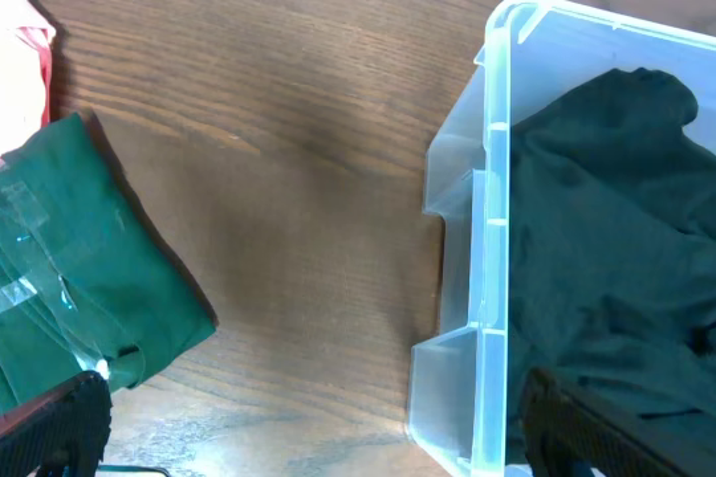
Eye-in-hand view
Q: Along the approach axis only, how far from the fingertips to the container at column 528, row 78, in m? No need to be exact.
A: 0.21 m in the pointing direction.
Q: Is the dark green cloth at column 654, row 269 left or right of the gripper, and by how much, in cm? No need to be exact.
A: Close to 19 cm to the right.
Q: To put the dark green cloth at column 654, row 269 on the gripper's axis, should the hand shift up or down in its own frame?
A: The gripper should go down.
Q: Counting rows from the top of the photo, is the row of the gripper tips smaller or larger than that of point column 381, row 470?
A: The row number is smaller for the gripper tips.
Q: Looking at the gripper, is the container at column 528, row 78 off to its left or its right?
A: Pretty sure it's right.
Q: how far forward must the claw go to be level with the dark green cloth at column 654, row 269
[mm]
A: Estimated 126 mm.
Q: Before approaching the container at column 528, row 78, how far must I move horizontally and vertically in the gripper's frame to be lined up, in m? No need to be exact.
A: The gripper should go 0.14 m to the right and 0.05 m up.
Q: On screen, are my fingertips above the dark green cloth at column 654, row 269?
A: No.
